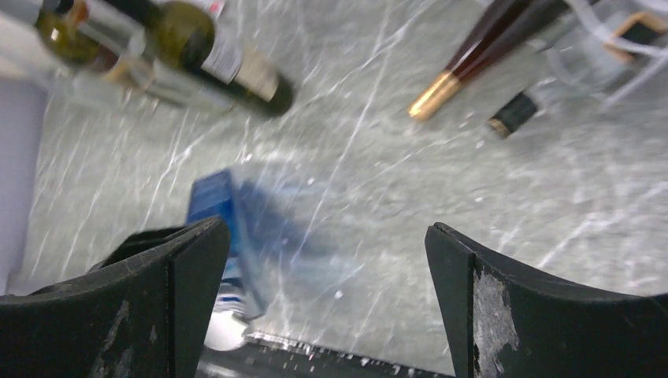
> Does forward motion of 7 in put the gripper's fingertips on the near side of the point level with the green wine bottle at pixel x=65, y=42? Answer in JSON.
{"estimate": true}
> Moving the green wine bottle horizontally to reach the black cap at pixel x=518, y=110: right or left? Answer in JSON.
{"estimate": "right"}
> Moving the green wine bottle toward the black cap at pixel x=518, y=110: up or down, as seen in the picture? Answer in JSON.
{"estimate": "down"}
